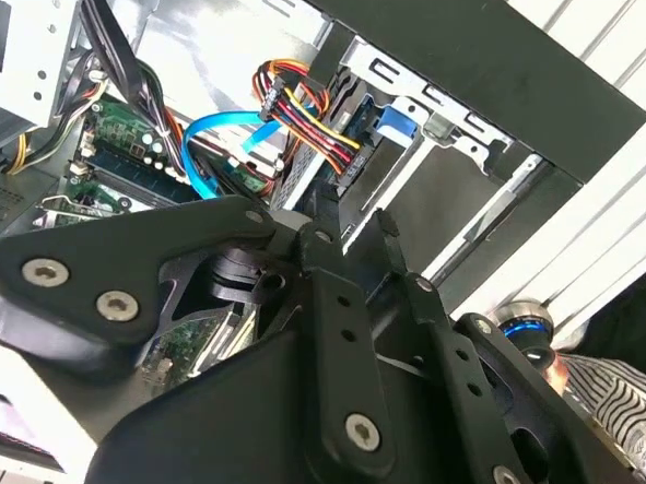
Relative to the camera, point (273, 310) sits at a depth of 11.0 cm.
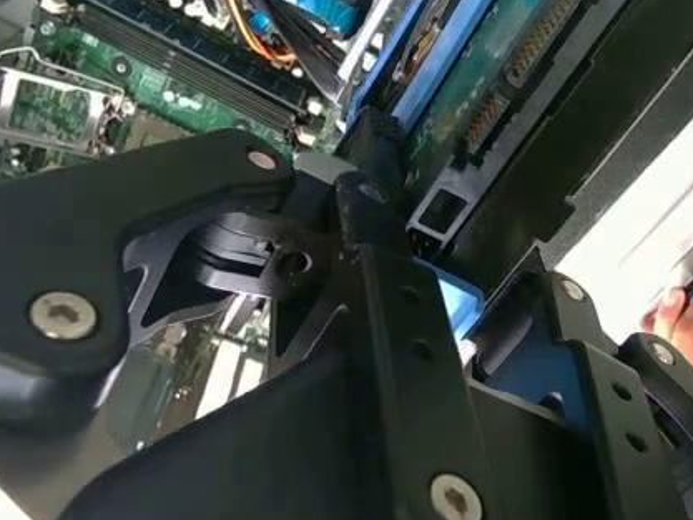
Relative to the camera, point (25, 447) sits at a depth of 6.6 cm.
